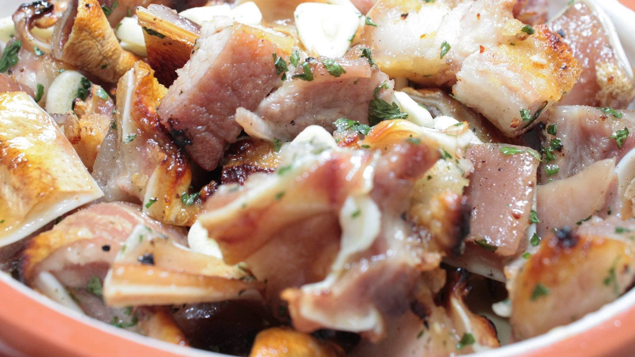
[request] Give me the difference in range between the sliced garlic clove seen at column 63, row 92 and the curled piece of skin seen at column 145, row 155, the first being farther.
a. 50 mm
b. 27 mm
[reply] b
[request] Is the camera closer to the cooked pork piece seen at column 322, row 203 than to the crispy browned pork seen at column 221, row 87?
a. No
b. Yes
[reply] b
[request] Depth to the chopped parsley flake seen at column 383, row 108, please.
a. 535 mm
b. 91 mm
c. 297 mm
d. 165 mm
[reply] d
